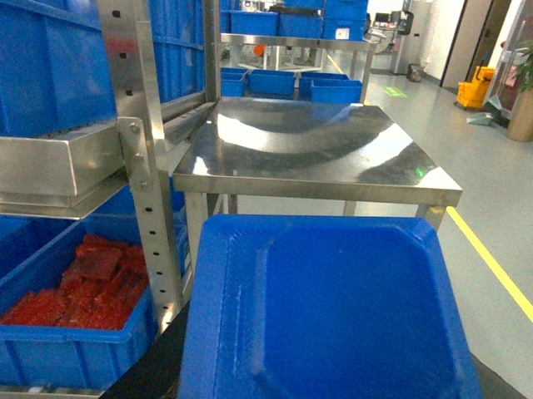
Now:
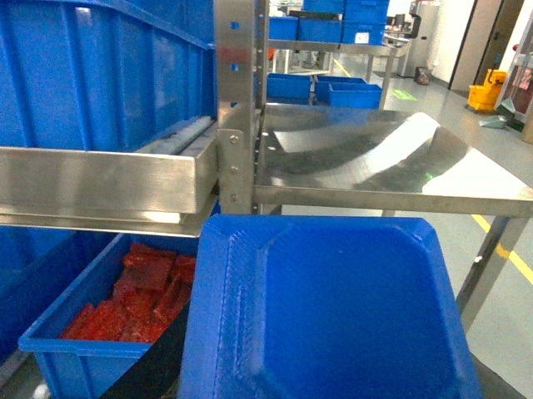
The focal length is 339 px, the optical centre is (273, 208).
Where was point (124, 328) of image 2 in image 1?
[62, 315]
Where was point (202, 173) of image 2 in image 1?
[85, 157]
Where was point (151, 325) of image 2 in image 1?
[91, 312]
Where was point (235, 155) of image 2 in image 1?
[137, 143]
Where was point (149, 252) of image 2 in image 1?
[101, 243]
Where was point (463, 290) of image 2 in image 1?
hidden
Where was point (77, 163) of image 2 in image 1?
out of view
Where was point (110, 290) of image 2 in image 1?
[55, 279]
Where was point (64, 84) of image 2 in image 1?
out of view
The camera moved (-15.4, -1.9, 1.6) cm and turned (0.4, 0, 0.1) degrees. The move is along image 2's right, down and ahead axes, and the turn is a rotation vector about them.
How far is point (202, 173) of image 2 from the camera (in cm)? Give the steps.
Same point in image 1: (85, 157)
Lens distortion: small
With the camera's turn undone = (85, 157) rotated by (-0.4, 0, -0.1) degrees = (85, 160)
Disparity in x = 85 - 202 = -117 px
Pixels from centre = 85 - 273 = -188 px
Depth = (focal length · move right - pixels from centre · move ahead) / disparity = (339 · (-15.4) - (-188) · 1.6) / (-117) = (-5220.6 - (-300.8)) / (-117) = -4919.8 / (-117) = 42.0 cm
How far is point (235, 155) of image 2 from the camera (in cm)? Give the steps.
Same point in image 1: (137, 143)
Lens distortion: small
With the camera's turn undone = (137, 143) rotated by (-0.4, 0, -0.1) degrees = (137, 146)
Disparity in x = 137 - 235 = -98 px
Pixels from centre = 137 - 273 = -136 px
Depth = (focal length · move right - pixels from centre · move ahead) / disparity = (339 · (-15.4) - (-136) · 1.6) / (-98) = (-5220.6 - (-217.6)) / (-98) = -5003 / (-98) = 51.1 cm
